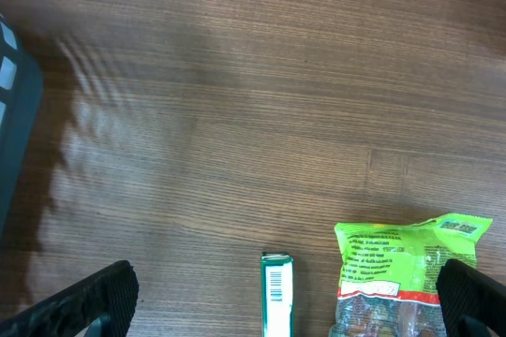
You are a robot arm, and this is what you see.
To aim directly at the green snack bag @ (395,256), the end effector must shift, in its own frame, down.
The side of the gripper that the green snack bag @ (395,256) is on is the right.
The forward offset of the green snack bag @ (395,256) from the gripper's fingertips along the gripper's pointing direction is 12 centimetres.
